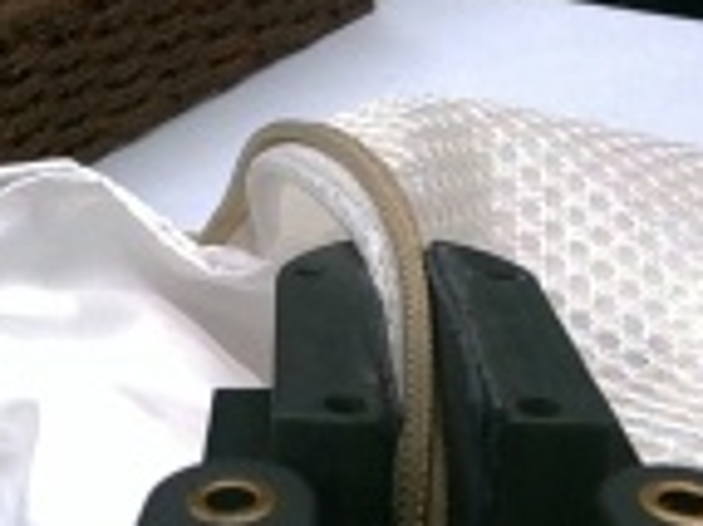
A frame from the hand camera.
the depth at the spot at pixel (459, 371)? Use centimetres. about 8.9 centimetres
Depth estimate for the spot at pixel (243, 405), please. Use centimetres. about 9.1 centimetres
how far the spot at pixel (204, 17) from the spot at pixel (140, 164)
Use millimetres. about 69 millimetres
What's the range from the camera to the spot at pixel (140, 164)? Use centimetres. about 41.0 centimetres
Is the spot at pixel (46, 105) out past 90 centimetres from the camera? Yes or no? no
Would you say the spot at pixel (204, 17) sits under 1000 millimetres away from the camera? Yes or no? yes
